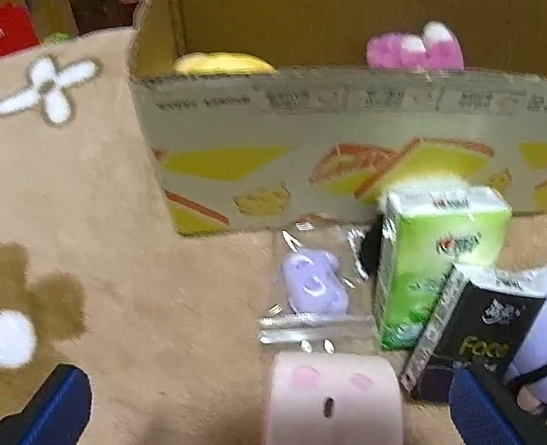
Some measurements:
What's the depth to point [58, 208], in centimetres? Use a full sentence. Point [58, 208] sits 24.9 centimetres from the camera.
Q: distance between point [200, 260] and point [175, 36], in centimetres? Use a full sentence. The vector from point [200, 260] to point [175, 36] has a length of 13.9 centimetres.
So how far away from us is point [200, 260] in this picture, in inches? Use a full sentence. The range from the camera to point [200, 260] is 9.1 inches.
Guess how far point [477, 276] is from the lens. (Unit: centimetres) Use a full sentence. Measured from the camera, point [477, 276] is 16.1 centimetres away.
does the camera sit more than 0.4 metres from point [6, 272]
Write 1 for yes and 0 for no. 0
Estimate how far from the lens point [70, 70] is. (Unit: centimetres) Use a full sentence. The z-distance from the camera to point [70, 70] is 31.9 centimetres.
